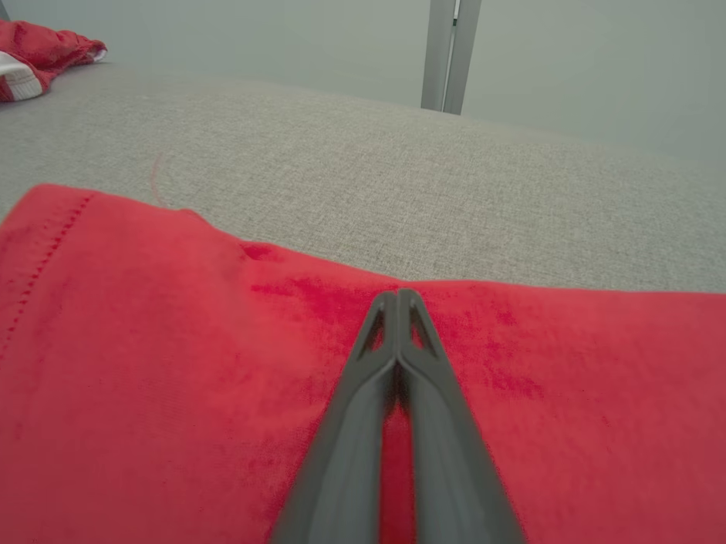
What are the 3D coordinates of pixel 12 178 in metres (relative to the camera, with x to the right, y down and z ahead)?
(-0.216, -0.058, 0.238)

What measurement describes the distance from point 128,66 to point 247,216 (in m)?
0.360

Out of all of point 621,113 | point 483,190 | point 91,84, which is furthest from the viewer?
point 621,113

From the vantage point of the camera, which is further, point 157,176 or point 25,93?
point 25,93

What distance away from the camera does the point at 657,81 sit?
525 millimetres

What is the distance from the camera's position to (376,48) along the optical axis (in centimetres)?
63.6

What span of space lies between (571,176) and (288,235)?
0.642 feet

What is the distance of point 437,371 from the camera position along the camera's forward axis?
74mm

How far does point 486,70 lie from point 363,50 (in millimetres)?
209

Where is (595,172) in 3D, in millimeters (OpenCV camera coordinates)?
(165, -70, 260)

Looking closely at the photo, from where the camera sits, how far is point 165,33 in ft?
2.496

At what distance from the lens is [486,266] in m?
0.181

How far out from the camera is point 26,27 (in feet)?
1.206

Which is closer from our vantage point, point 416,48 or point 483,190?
point 483,190

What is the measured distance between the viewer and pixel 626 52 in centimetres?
51.8

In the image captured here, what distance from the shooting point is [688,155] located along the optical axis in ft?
1.857

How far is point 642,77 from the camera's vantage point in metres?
0.530

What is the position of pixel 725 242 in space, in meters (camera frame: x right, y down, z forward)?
(0.209, -0.017, 0.203)

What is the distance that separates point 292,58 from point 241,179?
577 mm

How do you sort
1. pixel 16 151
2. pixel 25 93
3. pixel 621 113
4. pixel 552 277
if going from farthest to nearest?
pixel 621 113, pixel 25 93, pixel 16 151, pixel 552 277

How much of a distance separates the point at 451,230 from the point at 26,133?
317 millimetres

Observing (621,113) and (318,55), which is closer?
(621,113)

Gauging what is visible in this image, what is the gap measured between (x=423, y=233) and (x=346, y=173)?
0.073 metres
